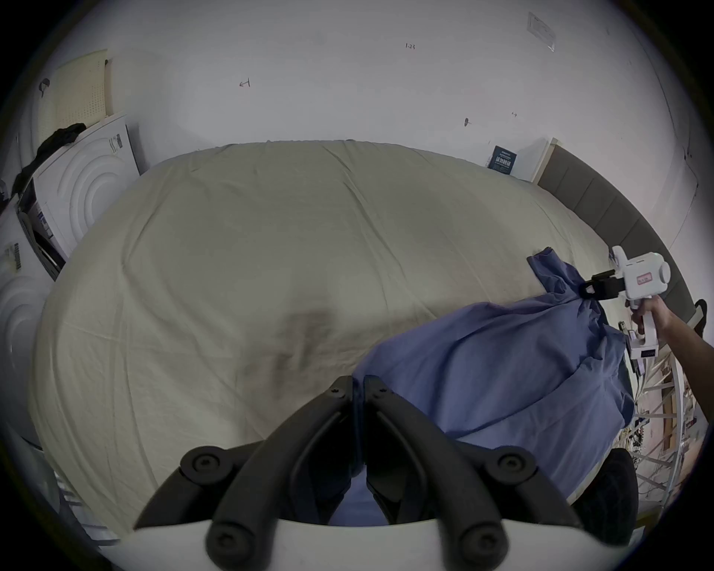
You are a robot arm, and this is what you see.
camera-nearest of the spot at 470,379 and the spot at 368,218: the spot at 470,379
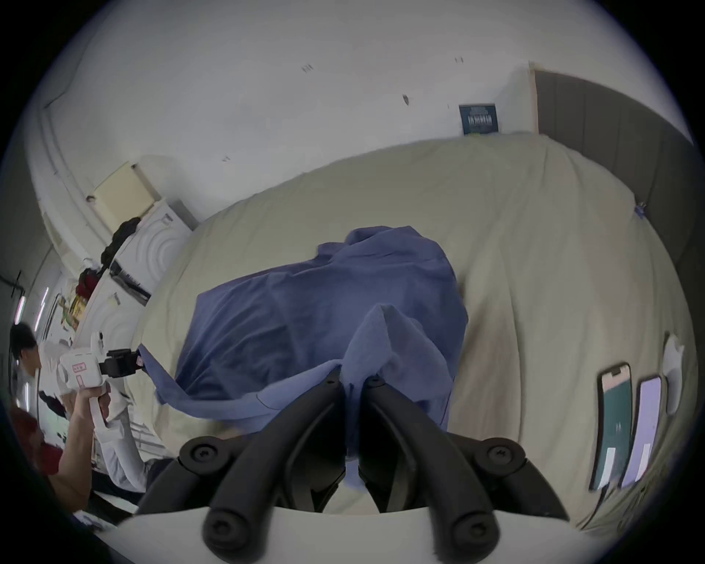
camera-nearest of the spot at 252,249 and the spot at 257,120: the spot at 252,249
